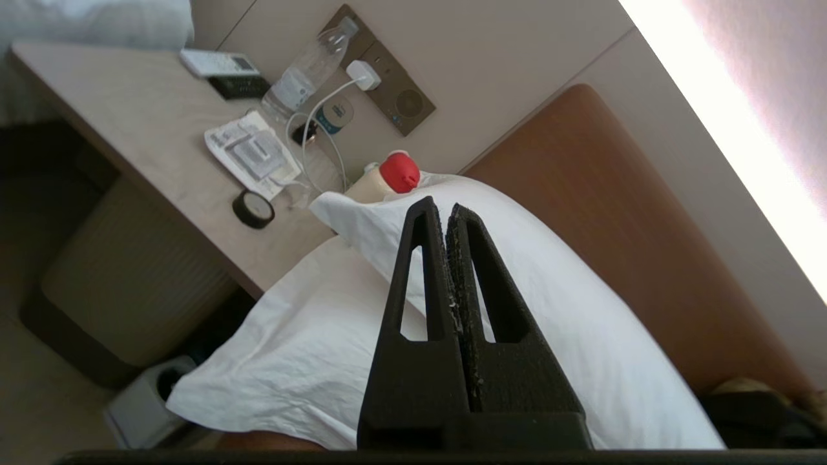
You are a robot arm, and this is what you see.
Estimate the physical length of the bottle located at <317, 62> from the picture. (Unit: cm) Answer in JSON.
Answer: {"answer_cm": 24.9}
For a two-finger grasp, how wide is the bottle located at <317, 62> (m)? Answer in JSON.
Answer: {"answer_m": 0.072}
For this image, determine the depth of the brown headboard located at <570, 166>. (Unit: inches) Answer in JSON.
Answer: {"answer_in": 33.6}
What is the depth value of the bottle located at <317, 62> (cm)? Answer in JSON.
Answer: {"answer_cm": 82.9}
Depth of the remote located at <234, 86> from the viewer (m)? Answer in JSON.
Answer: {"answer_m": 0.793}
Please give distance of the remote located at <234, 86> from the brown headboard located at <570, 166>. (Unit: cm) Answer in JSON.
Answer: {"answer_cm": 68.3}
